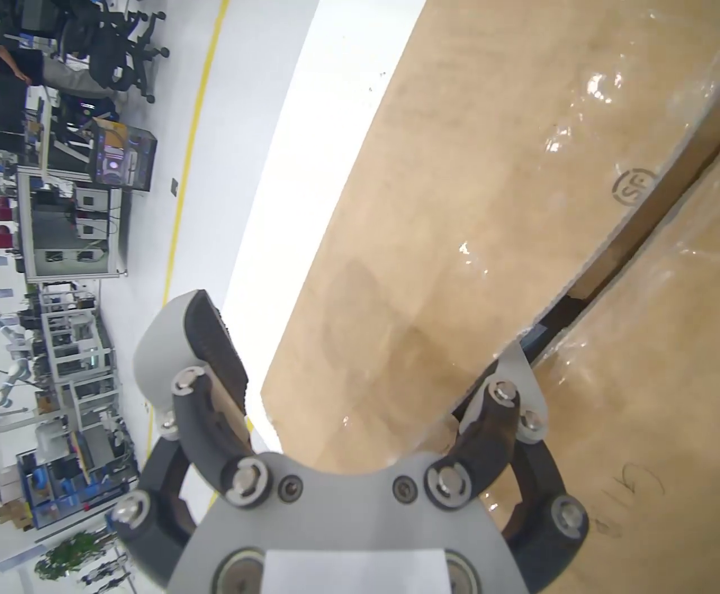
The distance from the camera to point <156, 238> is 7.5 feet.
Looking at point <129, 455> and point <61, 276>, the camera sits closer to point <61, 276>.
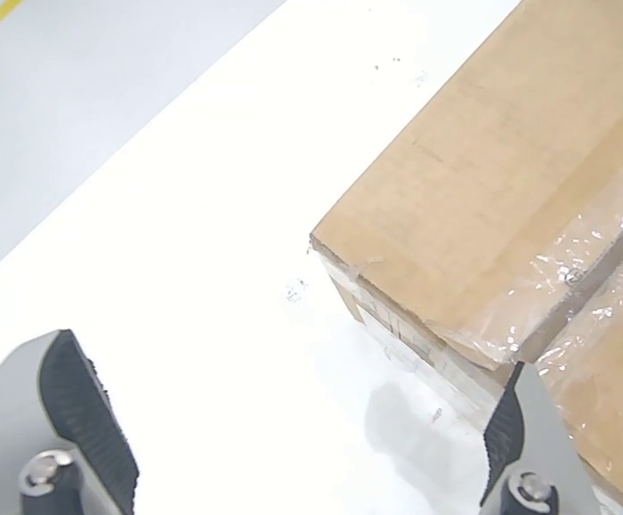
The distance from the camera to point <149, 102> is 4.5 feet.
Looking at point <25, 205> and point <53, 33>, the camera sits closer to point <25, 205>.
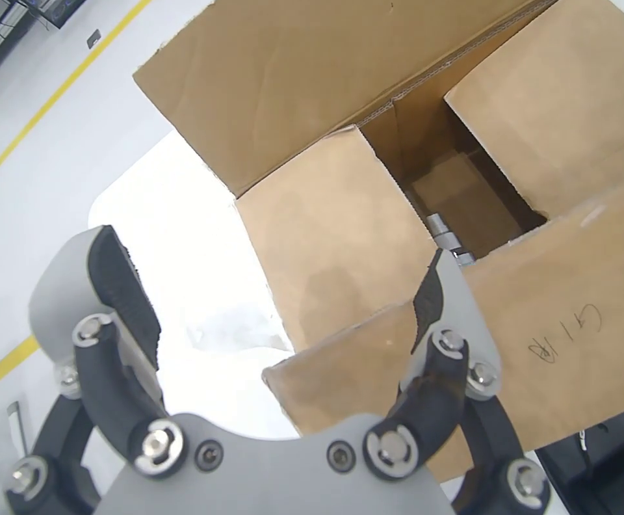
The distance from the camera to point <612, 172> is 0.6 feet.
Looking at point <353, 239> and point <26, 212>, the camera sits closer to point <353, 239>.
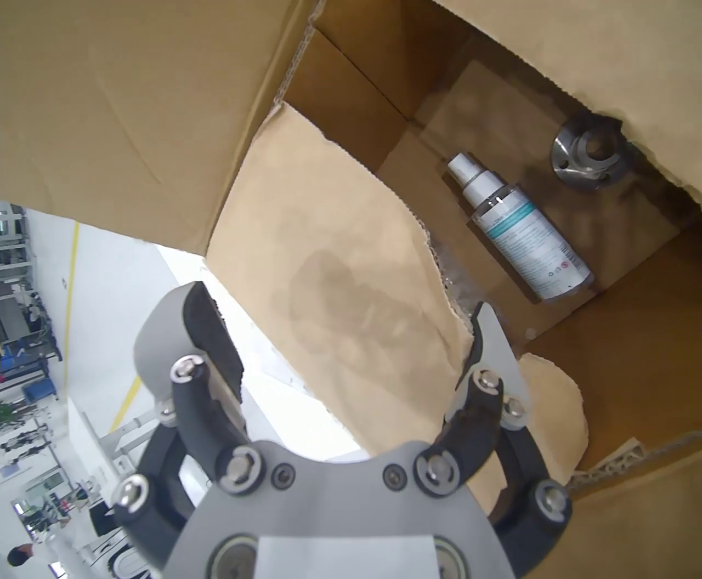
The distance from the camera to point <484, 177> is 0.6 feet.
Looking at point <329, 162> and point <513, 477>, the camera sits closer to point <513, 477>.
